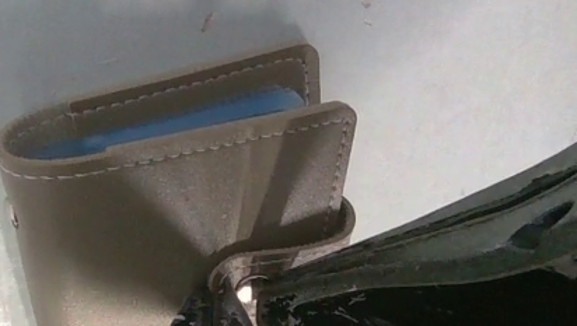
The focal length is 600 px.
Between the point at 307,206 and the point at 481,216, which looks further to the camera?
the point at 307,206

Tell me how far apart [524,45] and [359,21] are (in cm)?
5.8

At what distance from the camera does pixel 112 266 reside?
124 millimetres

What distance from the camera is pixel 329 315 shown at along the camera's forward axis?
12.3cm

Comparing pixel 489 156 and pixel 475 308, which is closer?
pixel 475 308

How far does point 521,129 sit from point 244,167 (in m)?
0.106

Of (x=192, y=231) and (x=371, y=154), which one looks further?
(x=371, y=154)

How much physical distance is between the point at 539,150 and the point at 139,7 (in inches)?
5.58

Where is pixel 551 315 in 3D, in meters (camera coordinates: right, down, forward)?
(0.037, 0.022, 0.089)

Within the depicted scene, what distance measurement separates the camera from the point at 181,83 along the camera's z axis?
13.0 centimetres

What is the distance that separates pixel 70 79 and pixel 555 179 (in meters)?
0.090

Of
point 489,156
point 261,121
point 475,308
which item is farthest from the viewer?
point 489,156

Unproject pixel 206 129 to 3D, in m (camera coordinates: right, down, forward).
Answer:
(-0.017, -0.007, 0.123)

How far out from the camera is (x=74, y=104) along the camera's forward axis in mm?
122

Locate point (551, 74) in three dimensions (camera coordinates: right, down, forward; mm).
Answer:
(77, -25, 191)

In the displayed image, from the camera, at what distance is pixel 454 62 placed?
170 millimetres

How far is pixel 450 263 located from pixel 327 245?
5.4 cm

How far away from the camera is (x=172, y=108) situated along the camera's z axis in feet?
0.430

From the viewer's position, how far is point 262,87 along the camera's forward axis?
13.9cm

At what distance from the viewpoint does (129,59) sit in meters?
0.125

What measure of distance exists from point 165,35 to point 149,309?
0.200 feet

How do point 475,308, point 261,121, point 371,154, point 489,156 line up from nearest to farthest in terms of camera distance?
point 475,308 < point 261,121 < point 371,154 < point 489,156

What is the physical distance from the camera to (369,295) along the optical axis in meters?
0.113
